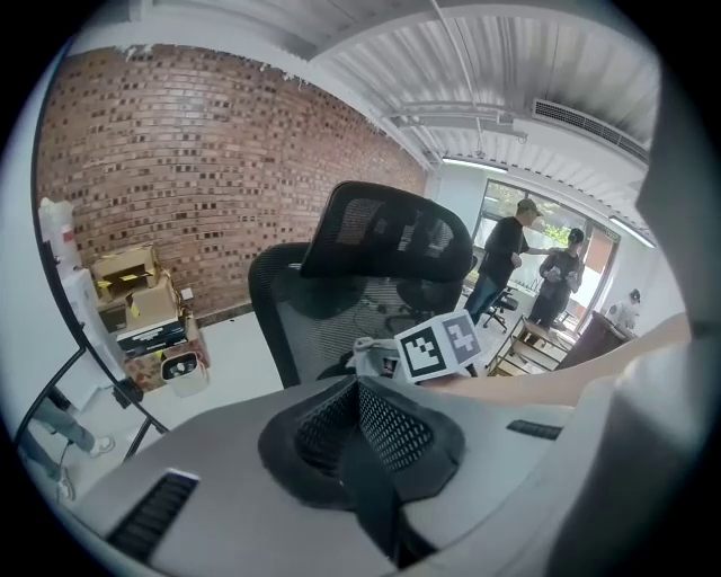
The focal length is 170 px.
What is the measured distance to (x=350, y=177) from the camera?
76.41 inches

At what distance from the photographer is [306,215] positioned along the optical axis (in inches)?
68.33

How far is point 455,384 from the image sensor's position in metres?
0.175

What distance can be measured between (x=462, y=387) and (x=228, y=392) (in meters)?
1.355

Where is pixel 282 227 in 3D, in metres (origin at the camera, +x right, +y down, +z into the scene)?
(-0.795, -0.594, 1.574)

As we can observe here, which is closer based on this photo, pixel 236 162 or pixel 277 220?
pixel 236 162

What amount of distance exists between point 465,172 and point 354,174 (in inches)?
108.31

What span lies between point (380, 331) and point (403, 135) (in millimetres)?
3218

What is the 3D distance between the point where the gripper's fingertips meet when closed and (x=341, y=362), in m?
0.283

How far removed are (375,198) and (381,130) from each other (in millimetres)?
2672

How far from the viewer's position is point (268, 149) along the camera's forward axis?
1127 millimetres

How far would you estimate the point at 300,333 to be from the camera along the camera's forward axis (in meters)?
0.314

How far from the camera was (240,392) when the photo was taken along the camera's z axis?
885 mm

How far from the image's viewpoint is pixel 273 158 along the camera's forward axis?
1198 millimetres

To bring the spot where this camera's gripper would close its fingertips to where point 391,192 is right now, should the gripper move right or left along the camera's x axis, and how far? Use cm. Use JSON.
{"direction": "right", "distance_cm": 4.3}

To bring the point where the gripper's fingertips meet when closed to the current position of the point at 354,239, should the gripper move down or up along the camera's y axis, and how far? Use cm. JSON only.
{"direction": "up", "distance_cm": 12.5}

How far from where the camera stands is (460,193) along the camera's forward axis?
3121 millimetres

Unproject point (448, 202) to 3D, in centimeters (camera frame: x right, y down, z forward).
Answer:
(194.5, -185.2, 329.0)

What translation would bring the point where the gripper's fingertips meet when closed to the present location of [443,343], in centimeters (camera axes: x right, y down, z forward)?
(8.3, 1.0, 6.3)

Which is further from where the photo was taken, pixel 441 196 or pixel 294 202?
pixel 441 196

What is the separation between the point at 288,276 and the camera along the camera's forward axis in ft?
0.919

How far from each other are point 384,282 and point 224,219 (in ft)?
4.983

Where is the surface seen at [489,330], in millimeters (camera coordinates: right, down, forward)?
(1915, 672, 2135)

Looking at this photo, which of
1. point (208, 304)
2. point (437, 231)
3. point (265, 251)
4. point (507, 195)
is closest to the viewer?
point (265, 251)

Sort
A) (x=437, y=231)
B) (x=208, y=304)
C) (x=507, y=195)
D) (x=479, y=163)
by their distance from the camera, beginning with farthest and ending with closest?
(x=507, y=195)
(x=479, y=163)
(x=208, y=304)
(x=437, y=231)

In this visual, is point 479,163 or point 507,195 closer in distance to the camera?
point 479,163

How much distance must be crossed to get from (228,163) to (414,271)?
159.9 centimetres
